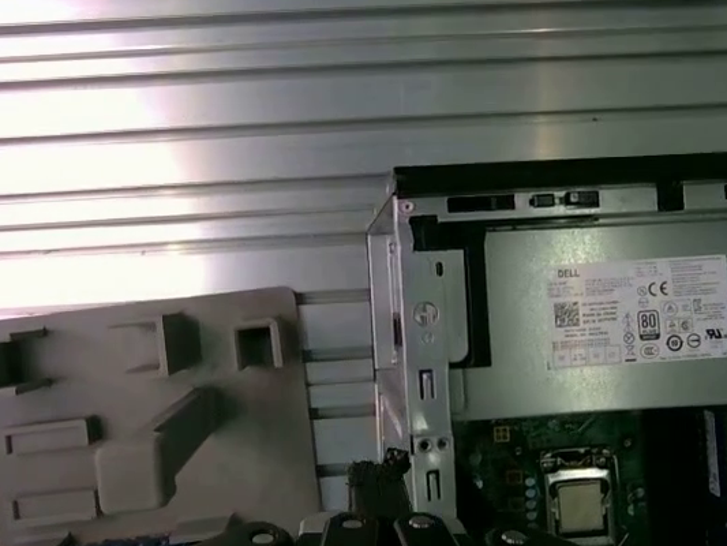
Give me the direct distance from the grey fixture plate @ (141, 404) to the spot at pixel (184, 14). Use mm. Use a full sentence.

Measured point to point, the grey fixture plate @ (141, 404) and the spot at pixel (184, 14) are 272 mm apart.

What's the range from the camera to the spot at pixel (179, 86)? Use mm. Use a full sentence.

The distance between the lens and the spot at pixel (179, 86) is 373 mm.

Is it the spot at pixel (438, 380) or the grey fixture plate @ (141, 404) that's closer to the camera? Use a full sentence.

Out of the spot at pixel (438, 380) and the grey fixture plate @ (141, 404), closest to the camera is the spot at pixel (438, 380).

